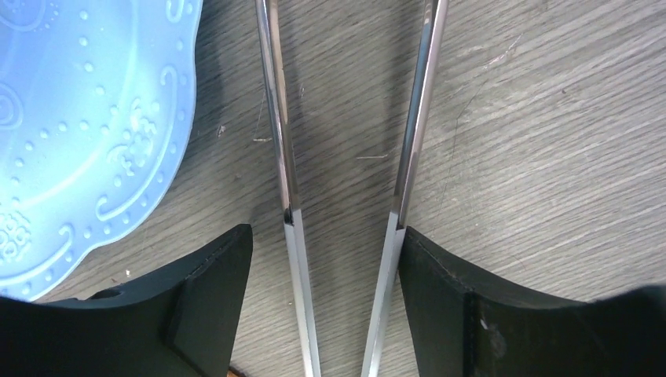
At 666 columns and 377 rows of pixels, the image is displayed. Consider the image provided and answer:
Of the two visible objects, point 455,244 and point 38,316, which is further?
point 455,244

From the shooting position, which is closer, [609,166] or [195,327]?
[195,327]

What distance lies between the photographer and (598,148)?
0.136 metres

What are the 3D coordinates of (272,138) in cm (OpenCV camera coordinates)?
(-2.4, -2.3, 14.4)

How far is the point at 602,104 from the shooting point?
13.2 centimetres

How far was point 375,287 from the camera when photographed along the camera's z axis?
0.158 metres

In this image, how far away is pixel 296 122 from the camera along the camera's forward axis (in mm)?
142

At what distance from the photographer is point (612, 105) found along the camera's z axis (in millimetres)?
132

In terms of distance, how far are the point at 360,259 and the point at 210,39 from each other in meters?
0.113

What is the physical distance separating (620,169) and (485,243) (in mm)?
61

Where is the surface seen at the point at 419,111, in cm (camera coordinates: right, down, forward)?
(3.7, -3.3, 13.6)

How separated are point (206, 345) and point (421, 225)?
97 millimetres

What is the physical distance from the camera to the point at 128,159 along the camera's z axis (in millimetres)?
140

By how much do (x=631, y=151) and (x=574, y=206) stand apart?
0.030 meters

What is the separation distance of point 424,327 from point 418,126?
0.076 metres

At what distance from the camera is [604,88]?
0.130 meters

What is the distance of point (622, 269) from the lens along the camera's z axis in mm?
147

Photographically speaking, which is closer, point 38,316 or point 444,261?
point 38,316

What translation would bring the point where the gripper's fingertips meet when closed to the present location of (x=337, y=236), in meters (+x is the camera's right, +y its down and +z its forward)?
(0.007, 0.001, 0.003)

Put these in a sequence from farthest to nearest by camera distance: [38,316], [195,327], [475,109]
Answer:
[475,109] → [195,327] → [38,316]

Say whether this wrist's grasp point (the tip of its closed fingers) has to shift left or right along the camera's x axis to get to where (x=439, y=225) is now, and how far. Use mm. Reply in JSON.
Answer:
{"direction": "right", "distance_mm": 51}

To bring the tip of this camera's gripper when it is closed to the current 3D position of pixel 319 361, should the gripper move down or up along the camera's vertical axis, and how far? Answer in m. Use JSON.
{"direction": "down", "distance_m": 0.067}

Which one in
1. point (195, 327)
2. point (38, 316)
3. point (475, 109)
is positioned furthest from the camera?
point (475, 109)

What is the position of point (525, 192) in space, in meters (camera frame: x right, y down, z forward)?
(0.083, 0.000, 0.142)

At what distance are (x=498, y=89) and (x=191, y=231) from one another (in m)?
0.145

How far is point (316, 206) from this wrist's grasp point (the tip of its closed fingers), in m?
0.012

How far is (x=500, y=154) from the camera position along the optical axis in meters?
0.139
